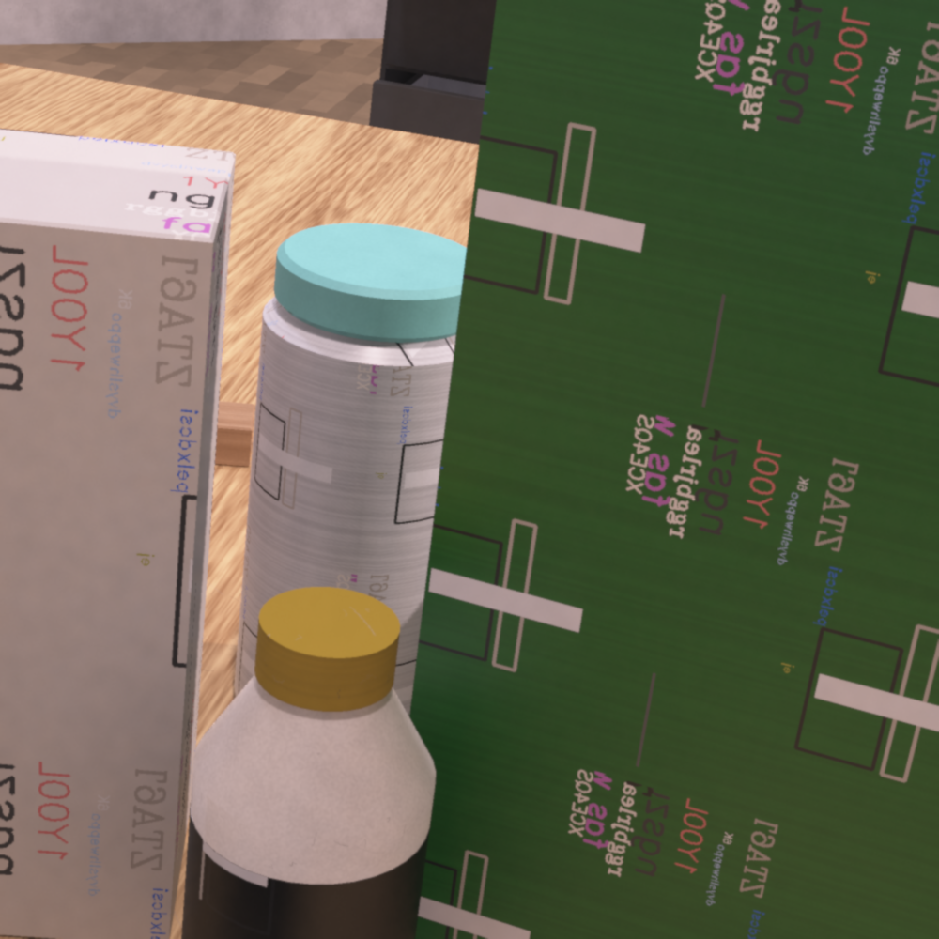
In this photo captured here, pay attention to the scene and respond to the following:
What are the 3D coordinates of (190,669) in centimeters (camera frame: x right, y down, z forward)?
(-6.8, 4.9, 46.8)

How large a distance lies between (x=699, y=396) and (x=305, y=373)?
15.4cm

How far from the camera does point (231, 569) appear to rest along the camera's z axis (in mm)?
668

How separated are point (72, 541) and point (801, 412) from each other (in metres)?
0.166

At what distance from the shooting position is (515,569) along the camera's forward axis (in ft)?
1.395

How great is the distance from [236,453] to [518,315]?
1.159 ft

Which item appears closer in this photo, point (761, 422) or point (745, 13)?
point (745, 13)

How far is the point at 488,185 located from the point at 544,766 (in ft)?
0.448

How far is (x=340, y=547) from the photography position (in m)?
0.535

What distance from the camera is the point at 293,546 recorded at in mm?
540

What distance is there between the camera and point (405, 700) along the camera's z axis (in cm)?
56.4

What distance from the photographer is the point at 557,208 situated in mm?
391

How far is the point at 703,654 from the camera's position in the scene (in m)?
0.417

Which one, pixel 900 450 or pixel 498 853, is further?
pixel 498 853

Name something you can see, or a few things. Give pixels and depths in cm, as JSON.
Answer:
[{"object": "jar", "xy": [350, 423], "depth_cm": 51.9}]

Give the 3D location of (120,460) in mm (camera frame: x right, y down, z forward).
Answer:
(-78, -2, 426)

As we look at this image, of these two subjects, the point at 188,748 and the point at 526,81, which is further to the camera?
the point at 188,748

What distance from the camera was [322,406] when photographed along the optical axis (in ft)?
1.704
